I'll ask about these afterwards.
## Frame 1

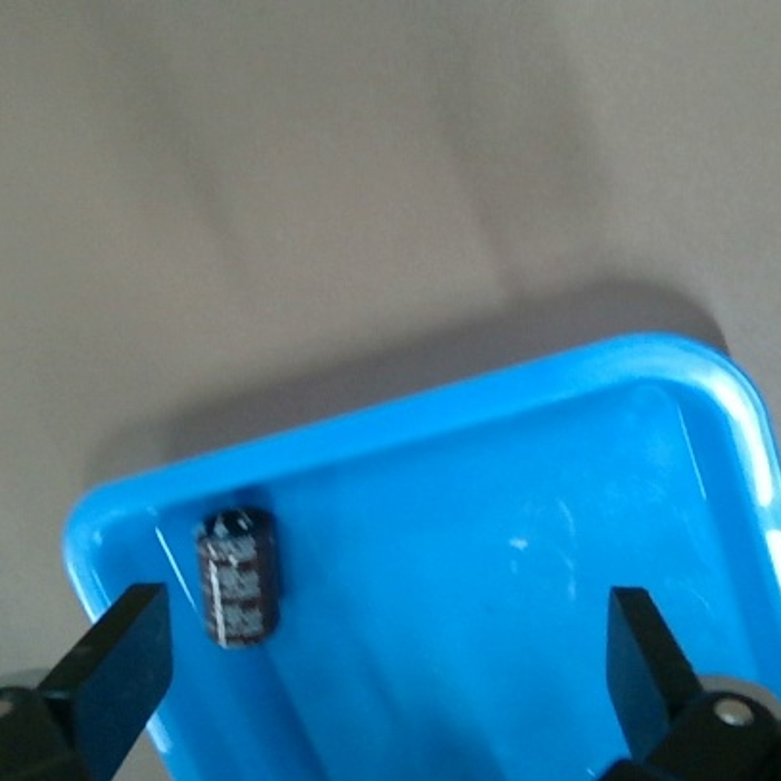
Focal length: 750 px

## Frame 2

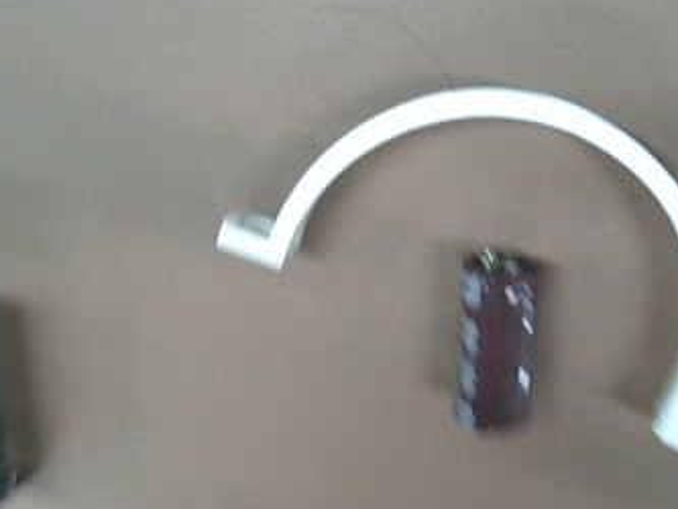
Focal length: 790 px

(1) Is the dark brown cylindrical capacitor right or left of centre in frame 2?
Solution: right
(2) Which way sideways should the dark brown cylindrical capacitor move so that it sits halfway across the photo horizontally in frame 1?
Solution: right
